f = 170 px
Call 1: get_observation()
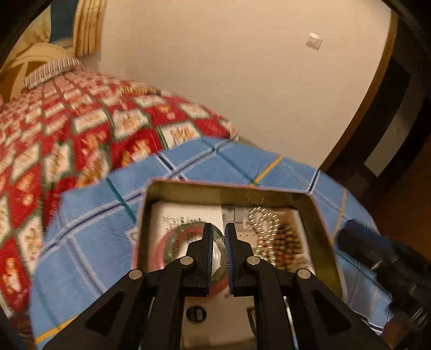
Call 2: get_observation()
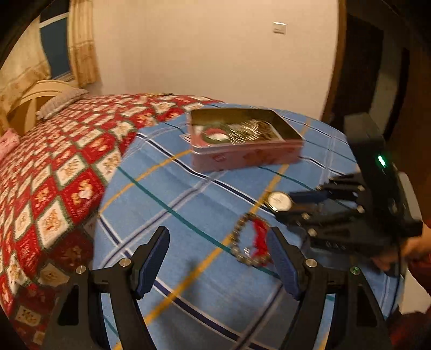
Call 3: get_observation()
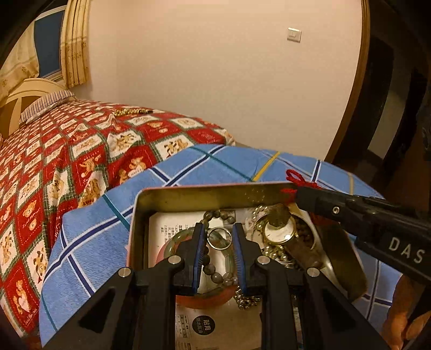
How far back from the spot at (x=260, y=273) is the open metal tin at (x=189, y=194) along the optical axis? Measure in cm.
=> 9.1
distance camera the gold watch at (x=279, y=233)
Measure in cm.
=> 14.7
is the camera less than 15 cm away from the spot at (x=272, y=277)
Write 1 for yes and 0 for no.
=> 1
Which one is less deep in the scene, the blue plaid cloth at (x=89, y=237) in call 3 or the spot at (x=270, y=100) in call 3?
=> blue plaid cloth at (x=89, y=237) in call 3
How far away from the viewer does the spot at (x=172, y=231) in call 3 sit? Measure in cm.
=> 16.0
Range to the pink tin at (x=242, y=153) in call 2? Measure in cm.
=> 24.7
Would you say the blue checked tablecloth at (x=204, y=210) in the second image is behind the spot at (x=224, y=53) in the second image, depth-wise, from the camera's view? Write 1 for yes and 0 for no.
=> 0
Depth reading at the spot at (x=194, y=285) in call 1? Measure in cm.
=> 6.7
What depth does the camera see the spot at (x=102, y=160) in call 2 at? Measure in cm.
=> 29.3
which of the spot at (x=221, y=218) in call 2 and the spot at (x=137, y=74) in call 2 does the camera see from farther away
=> spot at (x=137, y=74) in call 2
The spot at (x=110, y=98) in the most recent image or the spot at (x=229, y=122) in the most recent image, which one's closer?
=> spot at (x=229, y=122) in the most recent image
